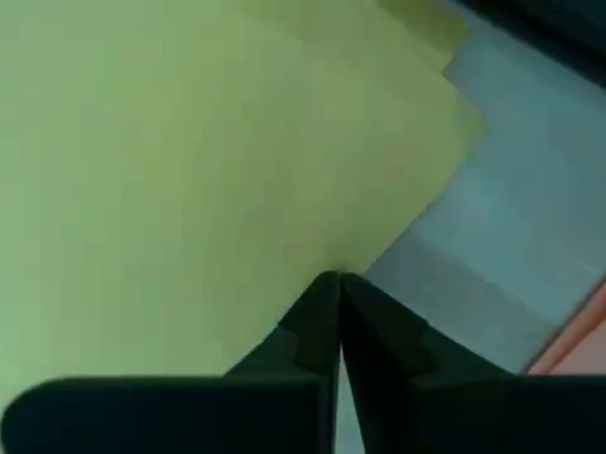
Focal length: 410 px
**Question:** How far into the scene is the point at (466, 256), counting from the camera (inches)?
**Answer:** Somewhere near 3.8 in.

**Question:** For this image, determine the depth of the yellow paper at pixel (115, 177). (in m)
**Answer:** I'd say 0.108 m.

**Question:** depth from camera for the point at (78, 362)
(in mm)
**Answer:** 121 mm or so.

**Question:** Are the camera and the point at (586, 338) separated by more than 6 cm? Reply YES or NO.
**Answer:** YES

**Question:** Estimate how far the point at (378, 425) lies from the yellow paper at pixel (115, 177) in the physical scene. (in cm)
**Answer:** Estimated: 8.7 cm.

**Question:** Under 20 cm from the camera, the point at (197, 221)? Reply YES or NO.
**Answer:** YES

